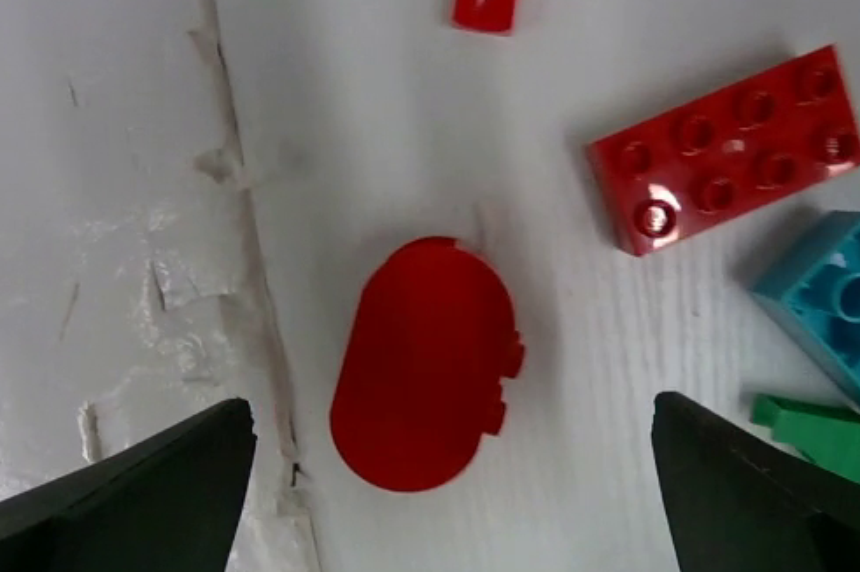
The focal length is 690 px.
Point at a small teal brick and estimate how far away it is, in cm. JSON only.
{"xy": [845, 291], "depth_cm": 18.3}
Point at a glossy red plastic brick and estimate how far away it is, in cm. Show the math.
Pixel: (775, 133)
Edge pixels: (606, 204), (850, 103)
Size in the image = √((850 - 606)² + (204 - 103)²) = 264 px
Actual size ≈ 6.5 cm
Depth = focal length · actual size / size in the image = 690 · 6.5 / 264 = 17.0 cm
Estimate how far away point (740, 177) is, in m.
0.17
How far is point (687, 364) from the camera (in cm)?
20.2
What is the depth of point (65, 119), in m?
0.18
